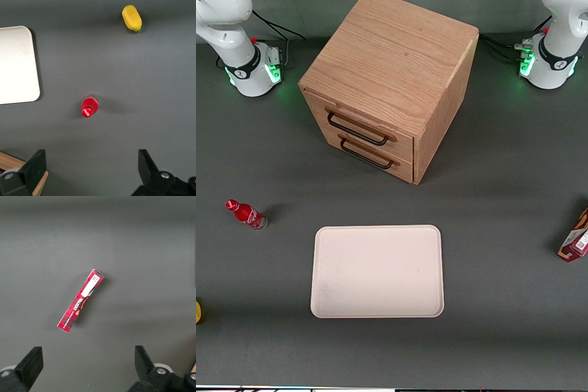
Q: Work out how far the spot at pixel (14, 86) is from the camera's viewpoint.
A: Roughly 0.594 metres.
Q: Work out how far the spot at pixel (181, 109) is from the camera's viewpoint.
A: Roughly 0.591 metres.
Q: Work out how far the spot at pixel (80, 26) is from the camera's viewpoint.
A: Roughly 0.559 metres.
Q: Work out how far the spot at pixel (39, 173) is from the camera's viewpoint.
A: Roughly 0.128 metres.
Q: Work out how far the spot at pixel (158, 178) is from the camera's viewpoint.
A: Roughly 0.095 metres.
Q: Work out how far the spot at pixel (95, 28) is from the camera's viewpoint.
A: Roughly 0.558 metres.
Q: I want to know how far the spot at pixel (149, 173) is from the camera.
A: Roughly 0.105 metres.
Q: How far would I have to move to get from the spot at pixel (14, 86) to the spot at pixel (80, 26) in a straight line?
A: Roughly 0.329 metres.
